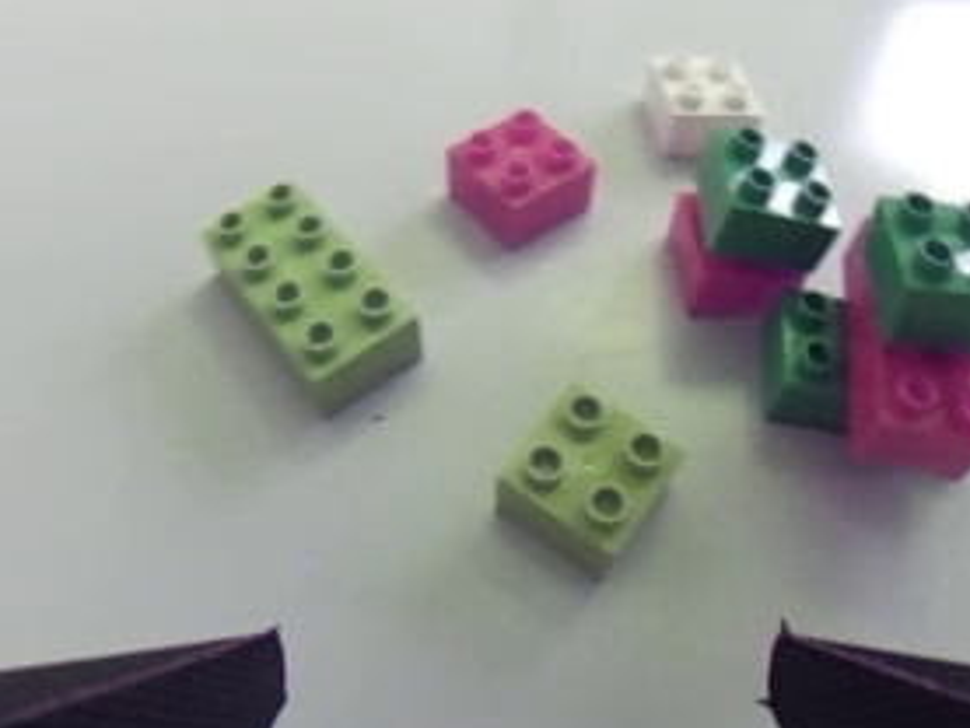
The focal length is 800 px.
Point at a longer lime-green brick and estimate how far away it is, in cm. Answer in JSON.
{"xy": [327, 309], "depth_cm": 19.0}
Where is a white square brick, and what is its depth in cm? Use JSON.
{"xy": [702, 99], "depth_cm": 22.9}
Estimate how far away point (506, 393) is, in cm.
20.4
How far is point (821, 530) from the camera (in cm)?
19.1
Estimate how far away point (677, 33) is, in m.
0.280
